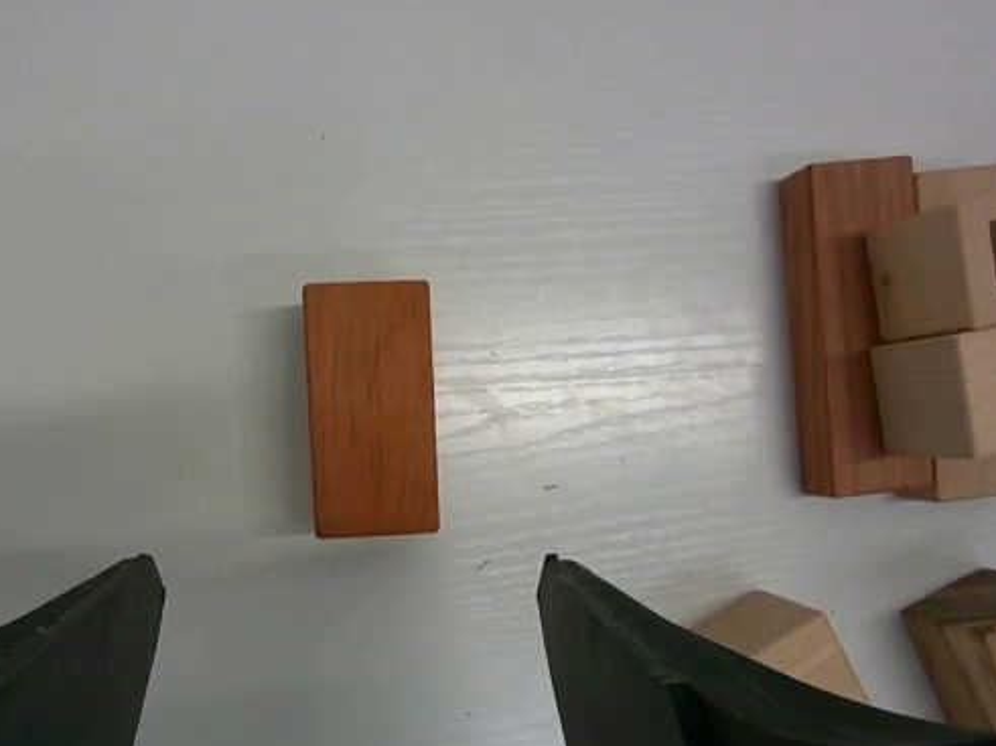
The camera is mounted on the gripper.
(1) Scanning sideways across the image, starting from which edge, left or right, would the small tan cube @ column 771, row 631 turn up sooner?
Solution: right
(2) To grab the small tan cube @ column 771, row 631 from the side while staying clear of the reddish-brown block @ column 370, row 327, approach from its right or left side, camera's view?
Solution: right
